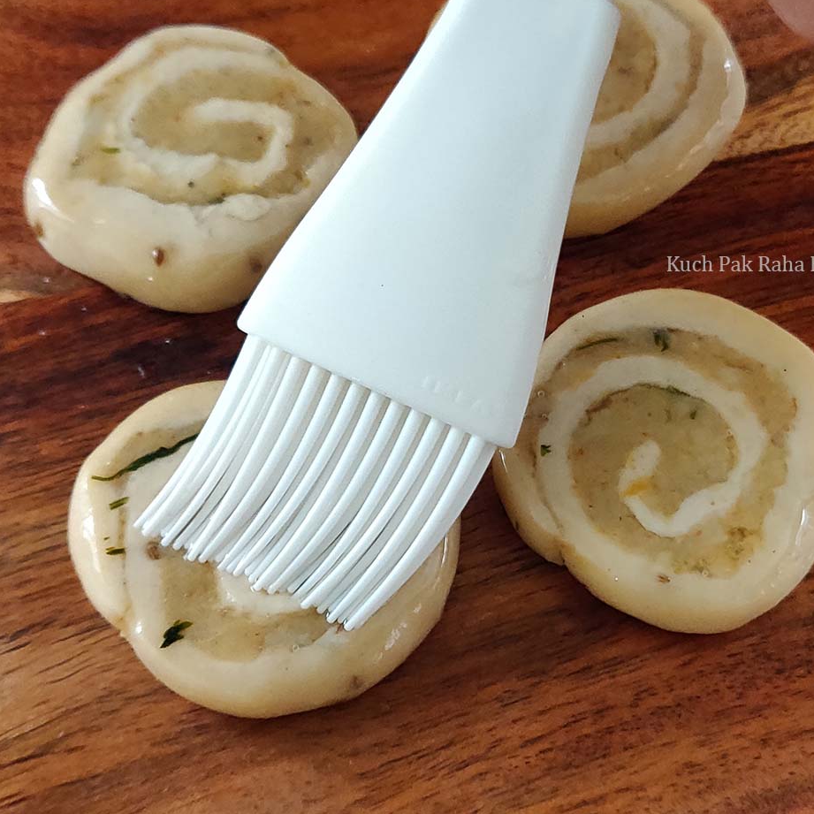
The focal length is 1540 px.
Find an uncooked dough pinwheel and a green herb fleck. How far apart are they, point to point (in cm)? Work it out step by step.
Uncooked dough pinwheel: at (222, 605), depth ≈ 18.2 cm
Green herb fleck: at (147, 460), depth ≈ 19.0 cm
Offset across the image ≈ 2.0 cm
Depth offset = 19.0 - 18.2 = 0.8 cm
Straight-line distance = √(offset across the image² + depth offset²) = √(2.0² + 0.8²) = 2.2 cm
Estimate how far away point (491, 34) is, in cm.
15.4
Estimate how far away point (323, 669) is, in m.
0.18
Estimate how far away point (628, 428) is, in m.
0.20
